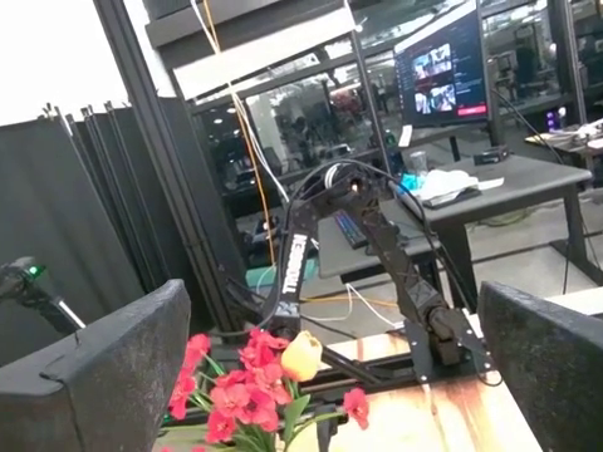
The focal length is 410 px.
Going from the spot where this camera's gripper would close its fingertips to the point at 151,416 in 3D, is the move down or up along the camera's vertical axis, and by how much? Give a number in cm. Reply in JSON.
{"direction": "down", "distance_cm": 2.1}

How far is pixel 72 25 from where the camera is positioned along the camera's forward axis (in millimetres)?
2523

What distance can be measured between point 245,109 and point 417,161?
2.39 metres

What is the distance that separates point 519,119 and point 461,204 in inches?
102.98

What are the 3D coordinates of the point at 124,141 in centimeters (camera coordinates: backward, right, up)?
(-263.2, -115.1, 55.4)

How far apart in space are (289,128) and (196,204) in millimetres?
2884

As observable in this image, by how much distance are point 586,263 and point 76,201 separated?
10.101ft

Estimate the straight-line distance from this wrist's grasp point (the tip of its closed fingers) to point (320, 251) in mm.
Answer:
1237

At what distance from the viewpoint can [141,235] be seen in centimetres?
267.8

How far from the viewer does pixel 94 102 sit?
2.54 meters

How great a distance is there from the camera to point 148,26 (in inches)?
128.04

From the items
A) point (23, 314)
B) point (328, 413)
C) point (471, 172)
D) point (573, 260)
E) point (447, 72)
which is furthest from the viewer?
point (573, 260)

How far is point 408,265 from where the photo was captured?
0.67 metres

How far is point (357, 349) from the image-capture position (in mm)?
858

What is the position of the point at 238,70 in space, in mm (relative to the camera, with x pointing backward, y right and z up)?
(-3340, -524, 1285)

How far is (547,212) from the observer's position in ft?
10.98

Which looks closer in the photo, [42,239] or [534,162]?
[534,162]

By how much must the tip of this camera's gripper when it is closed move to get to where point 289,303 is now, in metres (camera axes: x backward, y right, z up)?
(-0.517, -0.029, -0.101)

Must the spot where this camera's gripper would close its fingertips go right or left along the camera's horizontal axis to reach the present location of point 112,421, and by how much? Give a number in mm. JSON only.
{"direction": "left", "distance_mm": 44}

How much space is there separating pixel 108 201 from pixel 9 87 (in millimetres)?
780

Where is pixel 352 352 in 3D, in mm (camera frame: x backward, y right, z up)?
(-853, 108, -266)

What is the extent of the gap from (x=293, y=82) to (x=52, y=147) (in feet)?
6.23

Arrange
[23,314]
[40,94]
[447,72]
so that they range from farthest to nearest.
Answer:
[40,94] → [23,314] → [447,72]

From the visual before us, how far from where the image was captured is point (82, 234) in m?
2.31

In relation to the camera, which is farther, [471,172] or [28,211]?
[28,211]

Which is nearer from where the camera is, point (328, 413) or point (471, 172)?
point (328, 413)

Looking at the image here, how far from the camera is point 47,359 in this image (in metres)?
0.06
